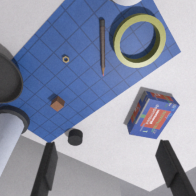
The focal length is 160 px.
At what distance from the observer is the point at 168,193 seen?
2.246m

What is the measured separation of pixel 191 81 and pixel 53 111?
1.143 feet

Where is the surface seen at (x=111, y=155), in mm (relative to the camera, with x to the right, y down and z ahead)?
(43, 189, 519)

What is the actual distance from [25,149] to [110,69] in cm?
49.5

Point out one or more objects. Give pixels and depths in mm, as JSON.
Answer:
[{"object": "cube", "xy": [57, 103], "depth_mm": 370}, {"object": "nut", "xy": [65, 60], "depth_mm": 334}, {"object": "cylinder", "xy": [75, 137], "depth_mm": 430}, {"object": "pencil", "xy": [102, 44], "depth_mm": 314}, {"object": "box", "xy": [152, 115], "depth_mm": 384}]

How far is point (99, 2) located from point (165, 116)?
0.954ft

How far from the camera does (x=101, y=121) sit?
43.7cm

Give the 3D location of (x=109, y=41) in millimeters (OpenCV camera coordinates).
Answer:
(23, -114, 320)

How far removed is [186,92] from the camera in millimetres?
394

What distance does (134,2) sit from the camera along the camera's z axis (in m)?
0.193

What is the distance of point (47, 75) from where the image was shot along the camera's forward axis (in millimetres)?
355

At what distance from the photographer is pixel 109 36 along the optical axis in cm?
31.5

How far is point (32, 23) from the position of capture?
29.8 centimetres

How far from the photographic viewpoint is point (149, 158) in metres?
0.534

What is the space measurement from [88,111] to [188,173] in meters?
2.159
